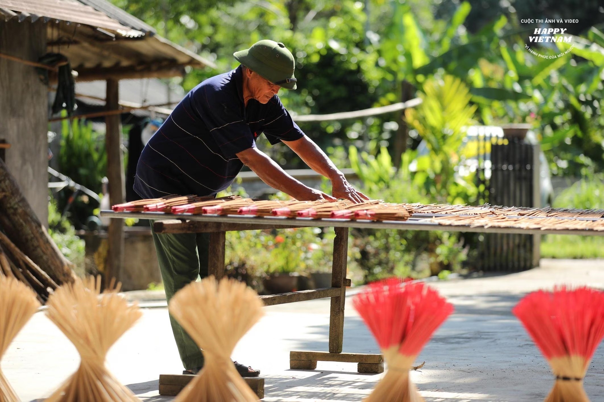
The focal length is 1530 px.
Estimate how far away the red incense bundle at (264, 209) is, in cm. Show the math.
Opposite edges: (238, 213), (298, 201)
Physical span ~ 23.8 cm
Span in pixels = sqrt((298 - 238)**2 + (213 - 201)**2) = 61 px
Distance = focal length * physical span / span in pixels = 1530 * 23.8 / 61 = 597.0 cm
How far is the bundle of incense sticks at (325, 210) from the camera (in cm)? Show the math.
Opposite edges: (297, 216), (351, 202)
Physical span ~ 21.2 cm
Span in pixels = sqrt((351 - 297)**2 + (216 - 202)**2) = 56 px
Distance = focal length * physical span / span in pixels = 1530 * 21.2 / 56 = 579.2 cm
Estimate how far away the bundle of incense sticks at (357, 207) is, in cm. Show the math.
Opposite edges: (329, 217), (386, 203)
Physical span ~ 22.6 cm
Span in pixels = sqrt((386 - 329)**2 + (217 - 203)**2) = 59 px
Distance = focal length * physical span / span in pixels = 1530 * 22.6 / 59 = 586.1 cm
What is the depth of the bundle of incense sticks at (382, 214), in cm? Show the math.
Opposite edges: (354, 215), (409, 214)
Physical span ~ 20.2 cm
Span in pixels = sqrt((409 - 354)**2 + (215 - 214)**2) = 55 px
Distance = focal length * physical span / span in pixels = 1530 * 20.2 / 55 = 561.9 cm
